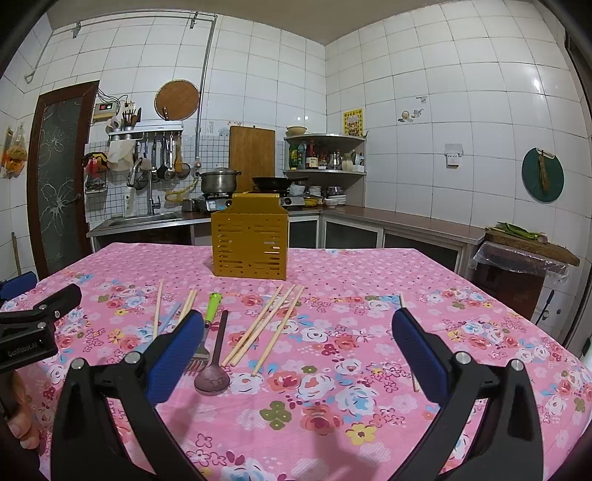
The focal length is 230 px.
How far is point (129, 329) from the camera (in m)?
0.240
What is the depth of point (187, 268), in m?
0.472
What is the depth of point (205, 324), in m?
0.278
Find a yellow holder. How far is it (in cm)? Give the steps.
Pixel: (249, 242)
Edges: (211, 234), (288, 237)
Size in pixels = √((288 - 211)² + (237 - 234)²) = 77 px
Actual size ≈ 15.4 cm
Distance from the camera = focal length × actual size / size in pixels = 230 × 15.4 / 77 = 46.0 cm
